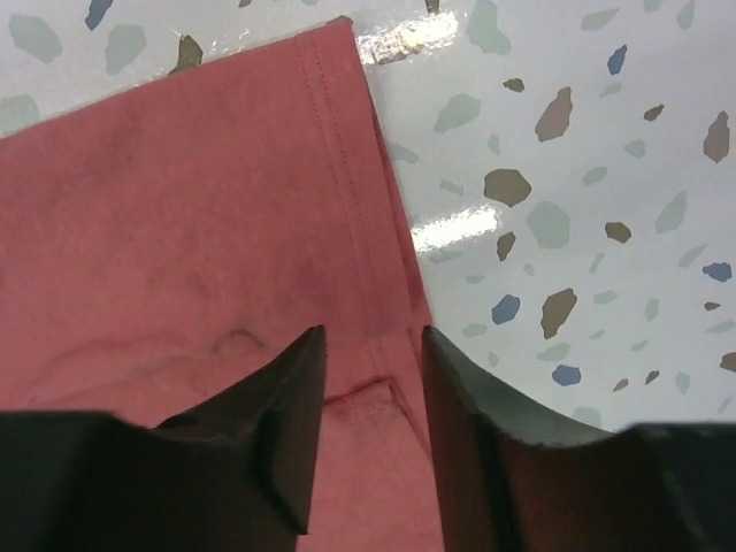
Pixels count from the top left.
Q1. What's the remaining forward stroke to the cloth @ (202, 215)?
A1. 2.5 in

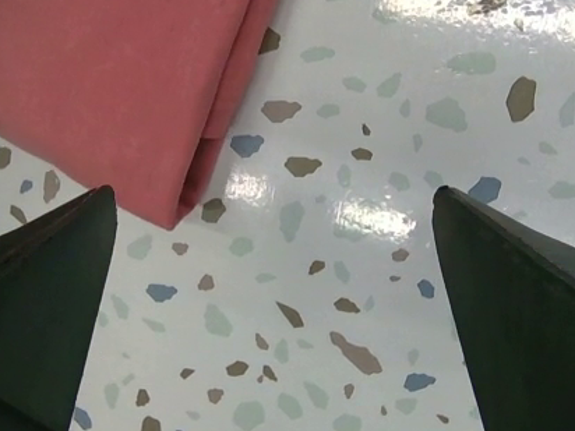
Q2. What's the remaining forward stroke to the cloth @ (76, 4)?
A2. 6.3 in

